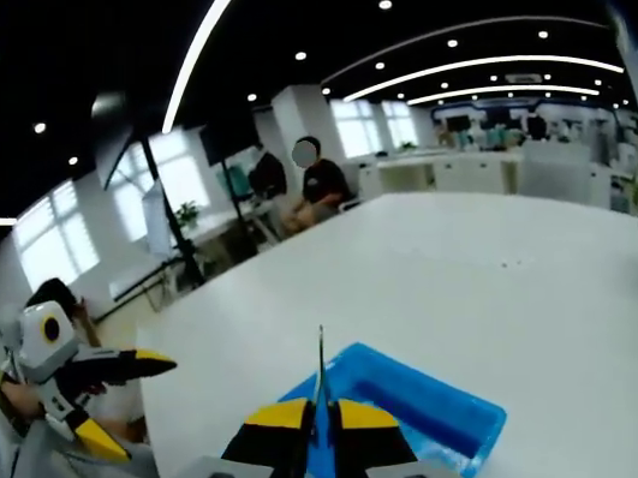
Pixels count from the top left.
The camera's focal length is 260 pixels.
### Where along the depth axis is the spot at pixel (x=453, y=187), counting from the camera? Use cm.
About 237.8 cm.

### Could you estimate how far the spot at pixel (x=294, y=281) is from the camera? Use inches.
About 21.9 in.

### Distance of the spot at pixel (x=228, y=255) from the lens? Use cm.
About 265.9 cm.

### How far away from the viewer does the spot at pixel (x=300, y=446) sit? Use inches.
About 2.3 in.

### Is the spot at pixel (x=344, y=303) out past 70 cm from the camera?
Nope.

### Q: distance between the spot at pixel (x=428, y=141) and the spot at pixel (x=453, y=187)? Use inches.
About 146.7 in.

